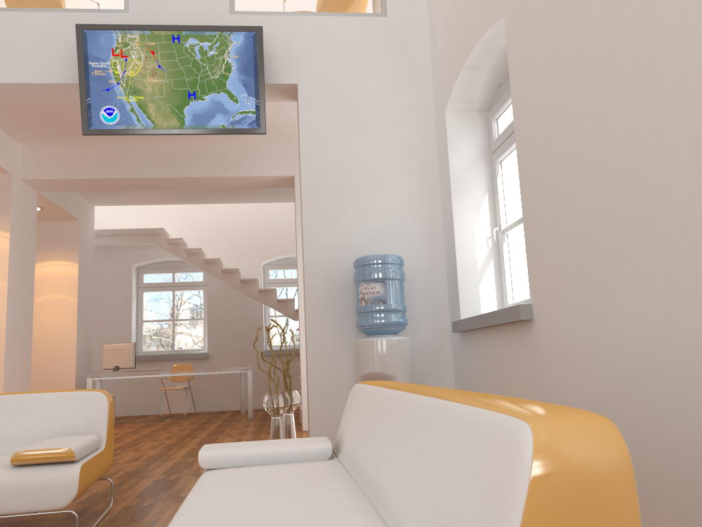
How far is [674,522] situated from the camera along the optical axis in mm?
2025

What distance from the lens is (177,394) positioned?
10.6 meters

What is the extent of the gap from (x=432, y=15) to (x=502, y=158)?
143 centimetres

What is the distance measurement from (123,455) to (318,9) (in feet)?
14.0

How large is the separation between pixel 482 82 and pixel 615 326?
2.59 meters

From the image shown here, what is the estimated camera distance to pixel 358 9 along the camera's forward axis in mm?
5129

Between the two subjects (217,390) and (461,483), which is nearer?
(461,483)

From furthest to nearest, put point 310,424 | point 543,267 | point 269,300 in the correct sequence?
point 269,300, point 310,424, point 543,267

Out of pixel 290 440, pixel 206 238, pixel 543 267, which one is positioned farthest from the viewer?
pixel 206 238

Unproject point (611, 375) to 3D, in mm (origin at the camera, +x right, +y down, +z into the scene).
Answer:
(1027, 440, 2399)

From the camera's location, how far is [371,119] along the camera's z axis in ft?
16.3

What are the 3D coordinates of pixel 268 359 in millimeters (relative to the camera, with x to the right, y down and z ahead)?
(-1471, 1716, 10829)

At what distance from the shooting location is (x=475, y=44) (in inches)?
155

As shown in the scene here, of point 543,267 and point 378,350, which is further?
point 378,350

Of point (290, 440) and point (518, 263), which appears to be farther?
point (518, 263)

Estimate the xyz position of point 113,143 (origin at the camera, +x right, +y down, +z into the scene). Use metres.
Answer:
(-2.78, -1.40, 7.13)

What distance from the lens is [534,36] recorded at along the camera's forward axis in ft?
9.92

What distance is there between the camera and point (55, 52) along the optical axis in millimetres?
4778

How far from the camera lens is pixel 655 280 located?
6.88 ft

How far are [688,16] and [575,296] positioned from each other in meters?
1.20

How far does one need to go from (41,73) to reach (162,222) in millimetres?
6412

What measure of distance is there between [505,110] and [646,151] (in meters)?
2.43

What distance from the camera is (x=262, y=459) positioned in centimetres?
240
